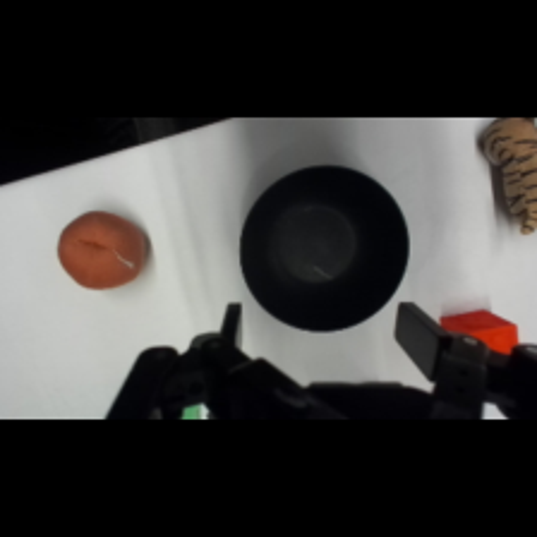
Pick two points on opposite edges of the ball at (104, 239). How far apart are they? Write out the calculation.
True size: about 8.8 cm
Edge pixels: (104, 212), (104, 288)
Size in the image = 288 - 212 = 76 px
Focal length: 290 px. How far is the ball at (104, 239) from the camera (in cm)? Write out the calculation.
Depth = focal length * true size / size in the image = 290 * 8.8 / 76 = 33.6 cm
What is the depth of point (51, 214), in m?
0.385
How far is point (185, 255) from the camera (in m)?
0.381
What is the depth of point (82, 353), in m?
0.419
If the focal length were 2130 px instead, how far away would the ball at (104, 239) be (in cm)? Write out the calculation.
Depth = focal length * true size / size in the image = 2130 * 8.8 / 76 = 246.6 cm
